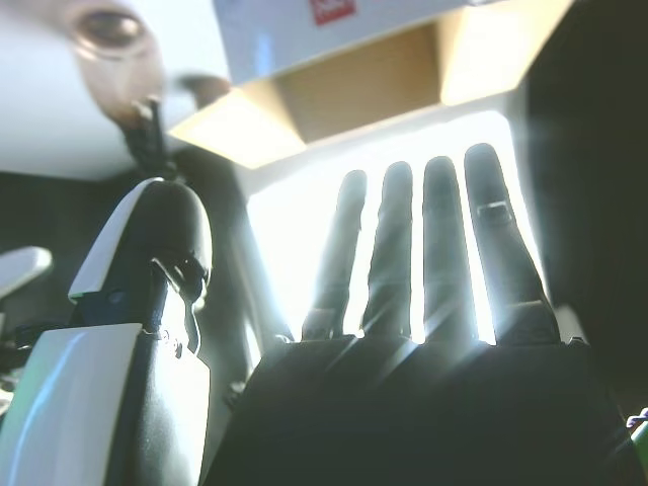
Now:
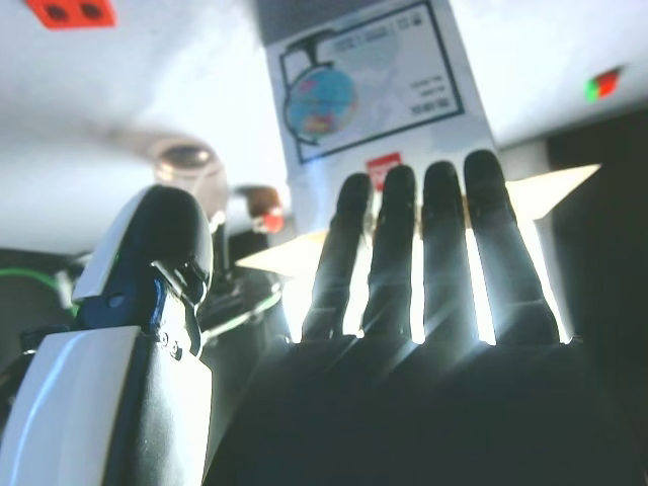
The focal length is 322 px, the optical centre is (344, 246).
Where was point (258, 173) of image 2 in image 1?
[201, 57]
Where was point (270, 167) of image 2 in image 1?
[214, 48]
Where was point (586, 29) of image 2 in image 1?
out of view
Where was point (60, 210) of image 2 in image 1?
out of view
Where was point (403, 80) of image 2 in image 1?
out of view
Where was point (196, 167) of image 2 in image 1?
[124, 44]
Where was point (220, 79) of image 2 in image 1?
out of view
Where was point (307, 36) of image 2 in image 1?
out of view
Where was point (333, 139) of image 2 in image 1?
out of view
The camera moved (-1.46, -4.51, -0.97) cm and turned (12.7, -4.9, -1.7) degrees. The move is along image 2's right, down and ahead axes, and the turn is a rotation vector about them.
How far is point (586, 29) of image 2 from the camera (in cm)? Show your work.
Match in image 1: out of view, so can't triangulate
Estimated depth ≈ 30.0 cm
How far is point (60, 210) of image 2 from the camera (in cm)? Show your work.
Match in image 1: out of view, so can't triangulate
Estimated depth ≈ 43.3 cm
